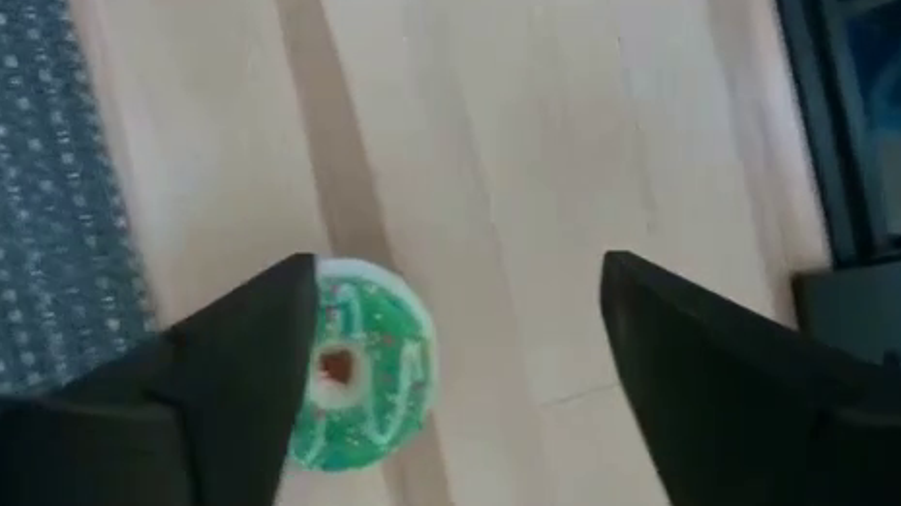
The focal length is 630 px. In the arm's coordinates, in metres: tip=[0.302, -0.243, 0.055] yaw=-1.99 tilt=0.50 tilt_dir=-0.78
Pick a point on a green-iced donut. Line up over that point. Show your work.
Green-iced donut: pixel (367, 388)
Where the gripper would land: (406, 273)
Gap right in the image ≈ -0.012 m
Gap up in the image ≈ -0.026 m
Image right, in the arm's axes = (cos(yaw), sin(yaw)) = (cos(-1.99), sin(-1.99)) = (-0.407, -0.913)
Image up, in the arm's axes = (-sin(yaw), cos(yaw)) = (0.913, -0.407)
Move = gap right * image right + gap up * image up = -0.012 * (-0.407, -0.913) + (-0.026) * (0.913, -0.407) = (-0.019, 0.022) m
Target = tip + move = (0.302, -0.243) + (-0.019, 0.022) = (0.283, -0.221) m
Distance to move = sqrt((-0.019)^2 + 0.022^2) = 0.029 m
Lined up already (within 0.02 m)? 0.029 >= 0.02, so no
